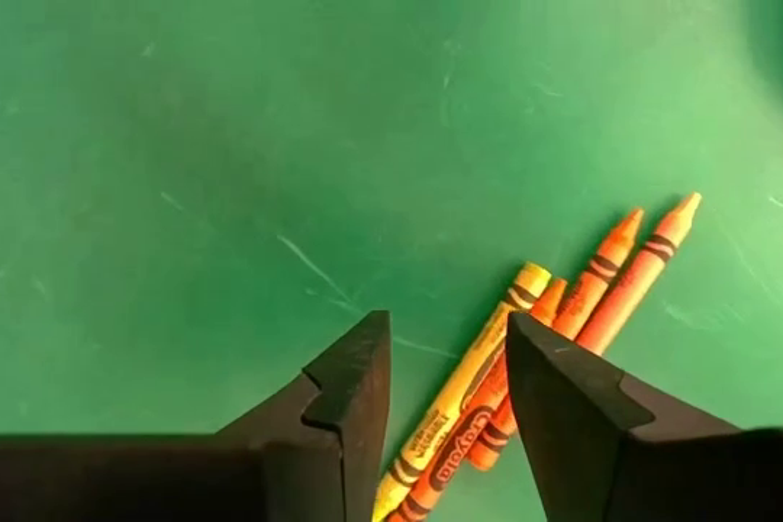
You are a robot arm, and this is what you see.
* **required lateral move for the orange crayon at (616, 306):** right
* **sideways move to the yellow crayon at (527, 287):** 2.3 cm to the right
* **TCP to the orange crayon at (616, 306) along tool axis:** 3.6 cm
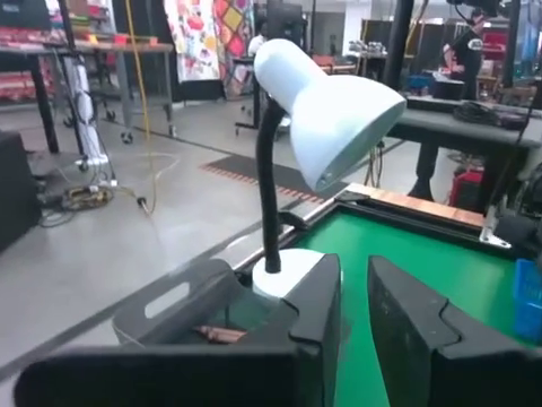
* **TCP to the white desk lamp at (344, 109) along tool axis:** 24.2 cm
